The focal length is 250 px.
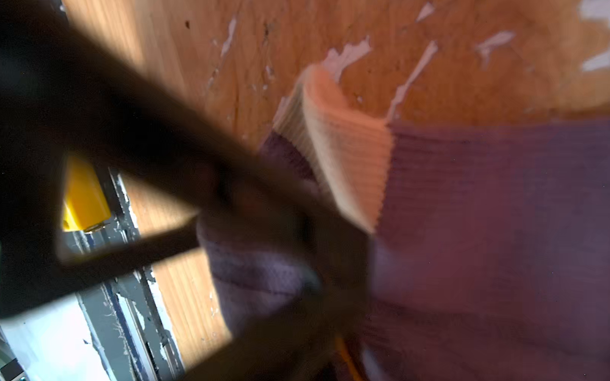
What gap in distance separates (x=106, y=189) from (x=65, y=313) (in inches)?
7.38

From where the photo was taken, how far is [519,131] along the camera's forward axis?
0.066m

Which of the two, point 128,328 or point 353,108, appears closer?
point 353,108

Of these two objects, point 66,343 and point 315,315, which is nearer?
point 315,315

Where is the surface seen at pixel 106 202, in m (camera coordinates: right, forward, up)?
(-0.125, 0.151, -0.007)

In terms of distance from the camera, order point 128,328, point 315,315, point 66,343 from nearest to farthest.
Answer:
point 315,315, point 128,328, point 66,343

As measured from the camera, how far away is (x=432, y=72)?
69 millimetres

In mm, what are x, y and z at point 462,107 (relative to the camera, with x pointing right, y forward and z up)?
(40, 69, 20)

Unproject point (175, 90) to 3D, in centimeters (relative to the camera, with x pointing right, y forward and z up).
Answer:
(-5.5, 10.2, 3.9)

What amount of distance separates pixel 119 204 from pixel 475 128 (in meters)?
0.180

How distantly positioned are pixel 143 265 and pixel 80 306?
0.694 ft

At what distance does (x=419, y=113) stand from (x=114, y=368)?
1.035ft

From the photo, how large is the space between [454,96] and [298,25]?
0.048 m

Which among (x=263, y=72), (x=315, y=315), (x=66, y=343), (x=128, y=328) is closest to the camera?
(x=315, y=315)

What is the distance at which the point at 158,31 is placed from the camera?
9.6 cm

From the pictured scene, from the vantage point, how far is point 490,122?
0.223 ft

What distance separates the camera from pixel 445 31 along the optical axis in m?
0.065

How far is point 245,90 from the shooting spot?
0.295 feet

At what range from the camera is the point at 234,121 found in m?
0.096

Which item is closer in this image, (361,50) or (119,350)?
(361,50)

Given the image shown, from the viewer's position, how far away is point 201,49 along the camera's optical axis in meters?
0.091

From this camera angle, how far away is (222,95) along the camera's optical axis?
94 millimetres

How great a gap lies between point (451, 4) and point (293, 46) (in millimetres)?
42
